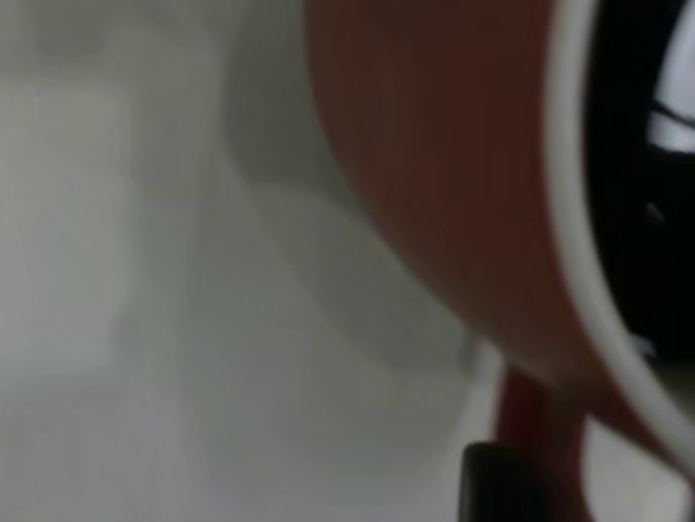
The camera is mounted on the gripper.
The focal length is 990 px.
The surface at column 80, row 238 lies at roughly 17.0 centimeters from the camera.
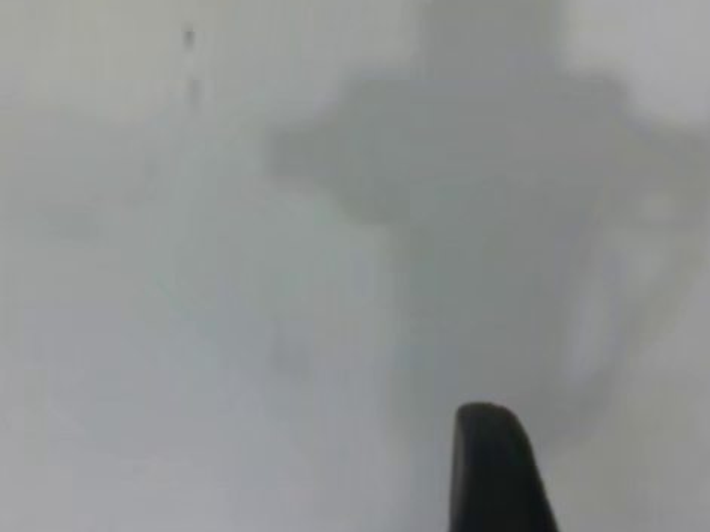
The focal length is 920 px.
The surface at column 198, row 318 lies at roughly 40.4 centimeters from the camera.
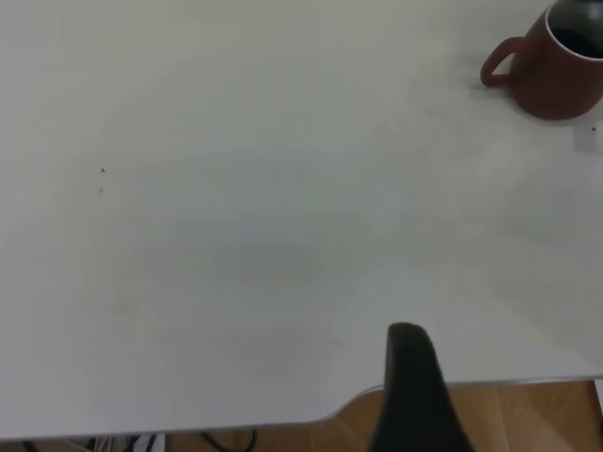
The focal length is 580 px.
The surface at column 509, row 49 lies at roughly 53.0 centimeters from the camera.
